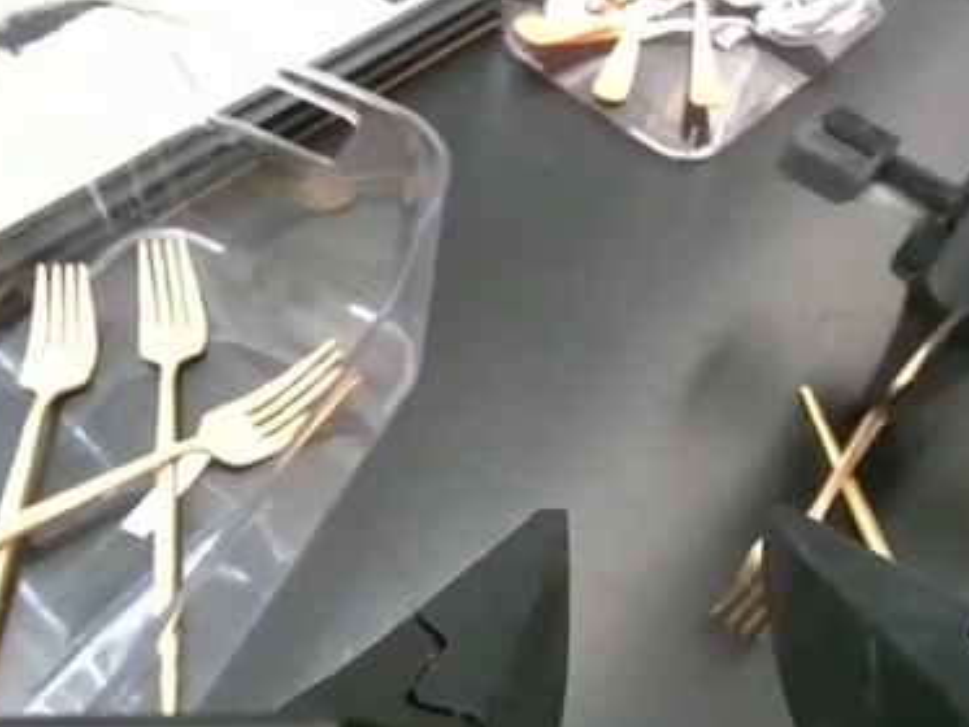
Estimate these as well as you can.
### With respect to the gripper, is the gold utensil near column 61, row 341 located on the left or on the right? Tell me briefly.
Left, judging by the image.

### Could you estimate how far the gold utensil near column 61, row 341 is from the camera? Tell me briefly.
Roughly 0.325 meters from the viewpoint.

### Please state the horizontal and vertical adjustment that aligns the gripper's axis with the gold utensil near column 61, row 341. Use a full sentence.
Move the gripper 0.218 meters to the left and 0.033 meters down.

